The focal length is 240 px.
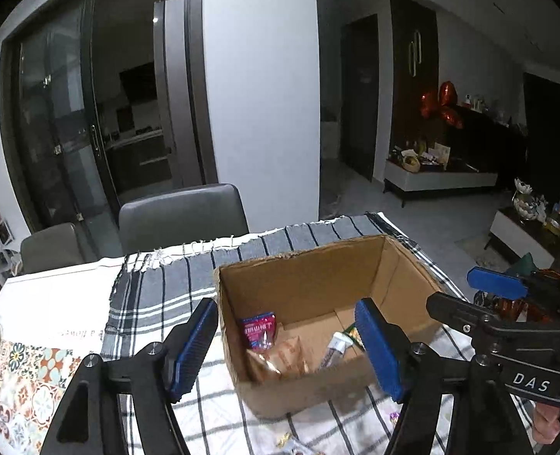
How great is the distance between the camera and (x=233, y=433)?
8.43 inches

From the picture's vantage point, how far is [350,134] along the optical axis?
3020 millimetres

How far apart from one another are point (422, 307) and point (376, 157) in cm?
264.6

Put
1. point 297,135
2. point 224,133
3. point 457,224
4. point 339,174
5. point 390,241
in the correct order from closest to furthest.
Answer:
1. point 390,241
2. point 224,133
3. point 297,135
4. point 457,224
5. point 339,174

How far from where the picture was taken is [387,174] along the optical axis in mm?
2320

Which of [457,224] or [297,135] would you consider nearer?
[297,135]

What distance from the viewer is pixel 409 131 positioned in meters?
2.122

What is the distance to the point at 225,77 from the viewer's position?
39.42 inches

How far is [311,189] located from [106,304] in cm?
127.1

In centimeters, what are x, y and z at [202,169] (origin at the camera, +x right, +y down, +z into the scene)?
(-43.8, -33.1, 127.7)

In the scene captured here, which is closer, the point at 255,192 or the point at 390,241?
the point at 390,241

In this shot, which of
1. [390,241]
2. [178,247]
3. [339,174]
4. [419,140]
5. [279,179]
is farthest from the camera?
[339,174]

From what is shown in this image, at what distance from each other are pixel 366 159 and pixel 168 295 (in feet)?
9.367

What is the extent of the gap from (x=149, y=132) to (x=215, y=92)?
2246 millimetres

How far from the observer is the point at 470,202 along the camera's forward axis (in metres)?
2.275

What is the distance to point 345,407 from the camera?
23.9 centimetres

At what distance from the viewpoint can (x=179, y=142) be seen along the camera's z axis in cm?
130.3

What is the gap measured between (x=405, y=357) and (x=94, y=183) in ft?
5.632

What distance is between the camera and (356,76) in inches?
97.93

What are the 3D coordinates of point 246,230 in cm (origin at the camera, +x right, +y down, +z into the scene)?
(-9.2, 0.8, 64.0)

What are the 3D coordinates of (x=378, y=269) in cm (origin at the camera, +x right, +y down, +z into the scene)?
(15.0, 6.3, 33.6)

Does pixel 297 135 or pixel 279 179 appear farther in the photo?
pixel 279 179

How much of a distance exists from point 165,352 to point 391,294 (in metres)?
0.323
